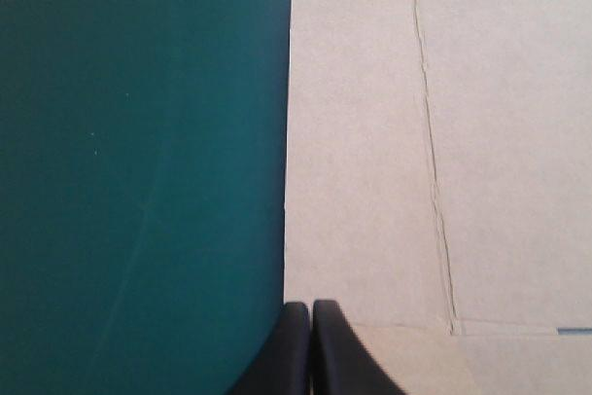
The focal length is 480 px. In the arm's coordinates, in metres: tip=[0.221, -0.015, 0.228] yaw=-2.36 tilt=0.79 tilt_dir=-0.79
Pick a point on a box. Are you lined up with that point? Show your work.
Box: at (467, 175)
Where the gripper would land, going straight down: (315, 387)
Gap right in the picture ~ 0.103 m
Gap up in the picture ~ 0.126 m
Picture right, in the arm's axes = (cos(yaw), sin(yaw)) = (cos(-2.36), sin(-2.36)) = (-0.710, -0.704)
Picture up, in the arm's axes = (-sin(yaw), cos(yaw)) = (0.704, -0.710)
Move = gap right * picture right + gap up * picture up = 0.103 * (-0.710, -0.704) + 0.126 * (0.704, -0.710) = (0.016, -0.162) m
Goal = tip + move = (0.221, -0.015) + (0.016, -0.162) = (0.237, -0.177) m
Length of the move = sqrt(0.016**2 + (-0.162)**2) = 0.163 m
Lined up (within 0.02 m)? 0.163 >= 0.02, so no
